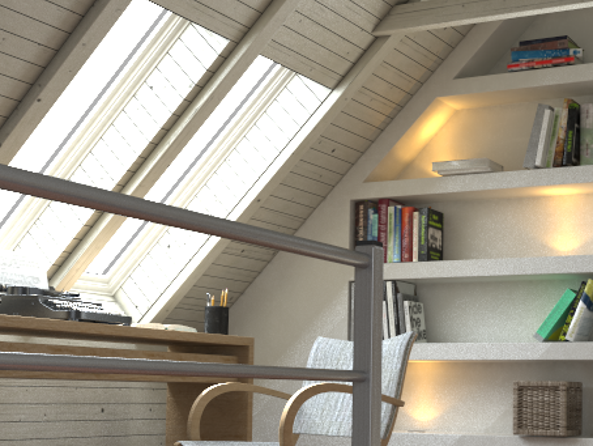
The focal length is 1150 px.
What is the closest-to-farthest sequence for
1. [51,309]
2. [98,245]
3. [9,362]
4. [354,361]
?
1. [9,362]
2. [354,361]
3. [51,309]
4. [98,245]

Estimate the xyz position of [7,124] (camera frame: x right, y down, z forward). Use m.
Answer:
(-0.81, -0.27, 3.37)

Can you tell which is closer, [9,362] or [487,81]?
[9,362]

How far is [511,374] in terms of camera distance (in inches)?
175

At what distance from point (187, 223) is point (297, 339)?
136 inches

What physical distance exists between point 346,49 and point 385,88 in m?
0.38

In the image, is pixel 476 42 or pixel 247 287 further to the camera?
pixel 247 287

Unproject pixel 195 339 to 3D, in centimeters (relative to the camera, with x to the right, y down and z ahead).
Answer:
(-35, 40, 402)

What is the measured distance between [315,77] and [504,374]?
1.38 metres

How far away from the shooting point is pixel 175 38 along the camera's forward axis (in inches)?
150

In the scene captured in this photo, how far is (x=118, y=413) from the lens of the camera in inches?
176

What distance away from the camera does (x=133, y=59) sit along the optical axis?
3831 mm

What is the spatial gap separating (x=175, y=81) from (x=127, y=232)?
95cm

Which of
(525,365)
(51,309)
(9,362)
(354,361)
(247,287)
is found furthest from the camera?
(247,287)

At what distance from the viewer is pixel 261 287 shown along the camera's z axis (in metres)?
4.88

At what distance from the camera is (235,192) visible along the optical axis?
441cm

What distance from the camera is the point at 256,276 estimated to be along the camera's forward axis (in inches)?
193

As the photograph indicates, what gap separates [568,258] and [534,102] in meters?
0.72

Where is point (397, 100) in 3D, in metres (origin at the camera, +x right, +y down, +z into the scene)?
(0.40, -0.48, 4.57)

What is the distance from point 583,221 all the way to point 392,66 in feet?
3.09

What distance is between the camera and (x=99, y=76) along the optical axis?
3.87m

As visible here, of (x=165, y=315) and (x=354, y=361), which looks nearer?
(x=354, y=361)

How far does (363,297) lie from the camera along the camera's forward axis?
5.51ft
